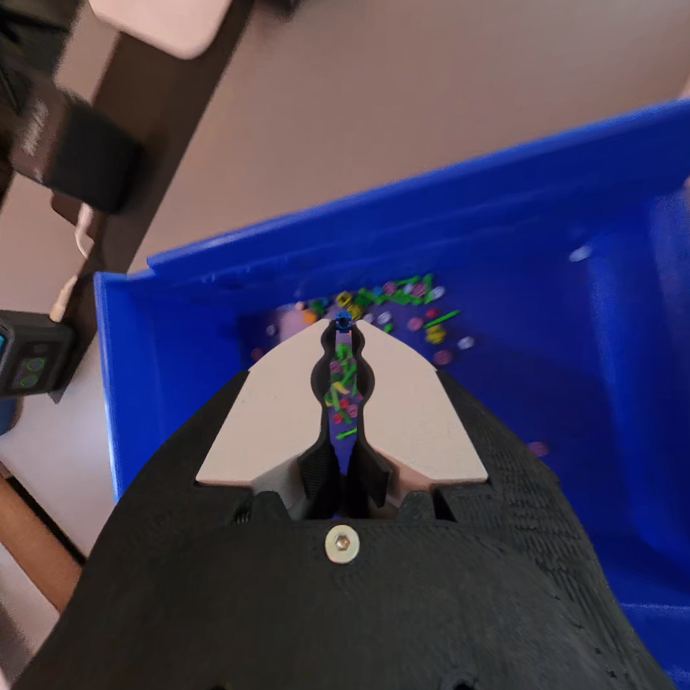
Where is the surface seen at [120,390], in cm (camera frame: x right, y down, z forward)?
(-11.9, 2.4, 15.3)

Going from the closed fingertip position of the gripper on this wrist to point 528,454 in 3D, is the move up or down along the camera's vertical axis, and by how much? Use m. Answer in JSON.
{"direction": "down", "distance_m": 0.035}

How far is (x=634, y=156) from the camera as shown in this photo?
11.2cm

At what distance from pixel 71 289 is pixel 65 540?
10.17 inches

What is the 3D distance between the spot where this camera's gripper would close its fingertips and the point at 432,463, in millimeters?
88

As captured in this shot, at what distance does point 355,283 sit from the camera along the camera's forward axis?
203mm

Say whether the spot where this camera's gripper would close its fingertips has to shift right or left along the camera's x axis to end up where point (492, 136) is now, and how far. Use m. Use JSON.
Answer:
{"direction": "right", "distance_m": 0.102}

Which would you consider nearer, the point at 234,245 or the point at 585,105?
the point at 234,245

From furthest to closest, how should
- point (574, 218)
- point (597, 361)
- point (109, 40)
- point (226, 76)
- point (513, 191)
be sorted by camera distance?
point (109, 40)
point (226, 76)
point (597, 361)
point (574, 218)
point (513, 191)

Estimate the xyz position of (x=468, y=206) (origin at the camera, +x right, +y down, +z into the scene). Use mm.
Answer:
(55, -62, 129)

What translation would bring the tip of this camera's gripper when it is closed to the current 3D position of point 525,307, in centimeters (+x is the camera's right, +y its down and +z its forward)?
(12.1, -1.6, 4.9)

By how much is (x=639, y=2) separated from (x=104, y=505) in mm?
567

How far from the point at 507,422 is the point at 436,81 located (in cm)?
24.7

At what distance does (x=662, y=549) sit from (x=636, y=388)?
90mm

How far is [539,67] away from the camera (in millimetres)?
192

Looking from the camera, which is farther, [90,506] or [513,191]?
[90,506]

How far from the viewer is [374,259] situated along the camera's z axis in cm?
17.0

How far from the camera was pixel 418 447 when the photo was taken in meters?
0.07

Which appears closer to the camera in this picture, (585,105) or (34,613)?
(585,105)

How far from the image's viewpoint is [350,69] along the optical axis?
0.736 ft

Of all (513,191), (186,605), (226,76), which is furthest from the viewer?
(226,76)

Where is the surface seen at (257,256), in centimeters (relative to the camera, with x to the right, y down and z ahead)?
(-4.6, -4.6, 15.1)

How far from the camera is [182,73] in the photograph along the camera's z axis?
0.26 meters

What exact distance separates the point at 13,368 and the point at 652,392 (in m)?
0.48

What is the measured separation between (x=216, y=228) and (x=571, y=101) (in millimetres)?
275

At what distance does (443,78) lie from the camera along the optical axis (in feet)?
0.68

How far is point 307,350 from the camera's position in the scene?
0.10 meters
